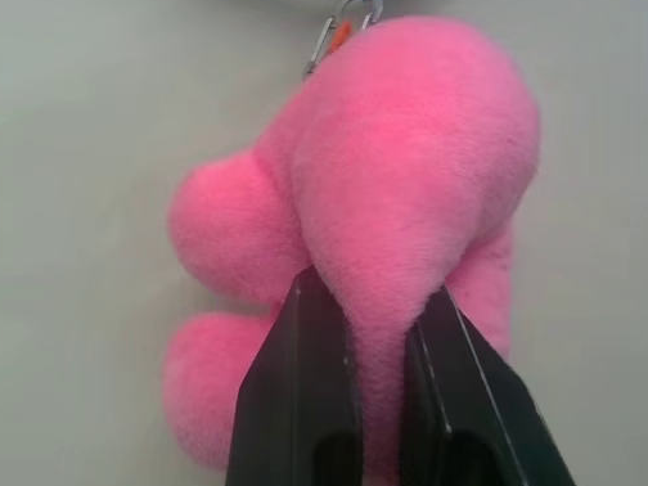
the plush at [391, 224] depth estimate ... 7 centimetres
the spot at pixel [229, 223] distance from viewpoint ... 9 centimetres
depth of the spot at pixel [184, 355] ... 10 centimetres
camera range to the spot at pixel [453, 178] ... 7 centimetres
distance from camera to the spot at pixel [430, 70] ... 8 centimetres
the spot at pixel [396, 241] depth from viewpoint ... 7 centimetres
